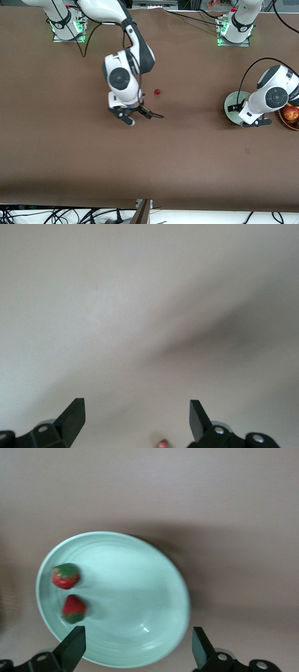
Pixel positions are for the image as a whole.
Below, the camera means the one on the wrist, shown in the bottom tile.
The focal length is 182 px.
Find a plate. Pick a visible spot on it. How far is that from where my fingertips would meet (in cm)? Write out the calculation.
Where the fingertips would meet: pixel (139, 630), depth: about 16.4 cm
Plate: pixel (140, 602), depth: about 25.2 cm
Forward = object depth - fingertip depth = 25.2 - 16.4 = 8.8 cm
Right of the fingertips: about -0.4 cm
Down from the fingertips: about -0.6 cm
Distance = sqrt(forward^2 + right^2 + down^2) = sqrt(8.8^2 + (-0.4)^2 + (-0.6)^2) = 8.8 cm
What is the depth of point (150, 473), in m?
0.201
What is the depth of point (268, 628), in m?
0.246
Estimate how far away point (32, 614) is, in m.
0.288
